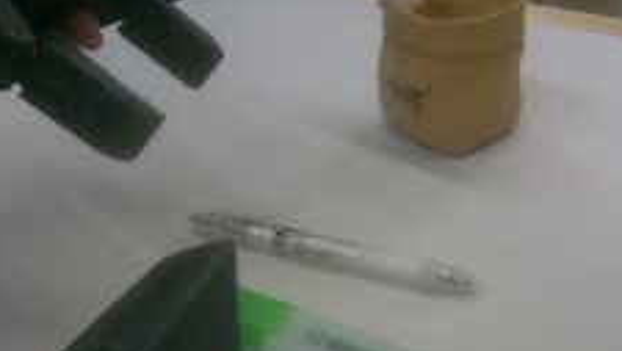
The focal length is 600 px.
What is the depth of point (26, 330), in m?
0.253
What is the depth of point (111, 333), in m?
0.069
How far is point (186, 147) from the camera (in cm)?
36.6
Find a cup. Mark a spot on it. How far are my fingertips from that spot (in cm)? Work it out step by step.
Where the fingertips would meet: at (444, 281), depth ~ 11.2 cm
Cup: at (451, 40), depth ~ 29.3 cm
Forward = object depth - fingertip depth = 29.3 - 11.2 = 18.1 cm
Right of the fingertips ~ 1.9 cm
Down from the fingertips ~ -10.5 cm
Straight-line distance = sqrt(forward**2 + right**2 + down**2) = sqrt(18.1**2 + 1.9**2 + (-10.5)**2) = 21.0 cm
